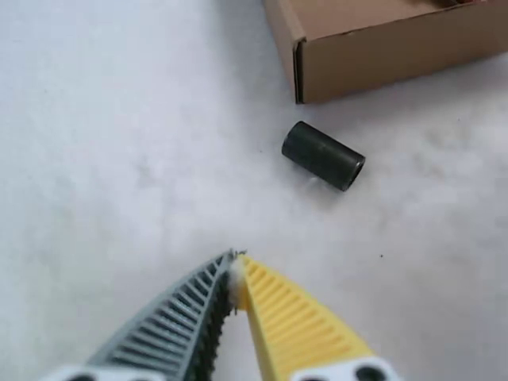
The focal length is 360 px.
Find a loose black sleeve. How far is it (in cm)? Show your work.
Pixel: (323, 155)
Edges: (286, 135), (356, 176)
Apparent size = √((356 - 286)² + (176 - 135)²) = 81 px
Actual size ≈ 3.8 cm
Distance from the camera = focal length × actual size / apparent size = 360 × 3.8 / 81 = 16.9 cm
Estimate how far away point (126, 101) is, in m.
0.22
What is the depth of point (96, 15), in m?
0.25
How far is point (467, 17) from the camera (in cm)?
15.1
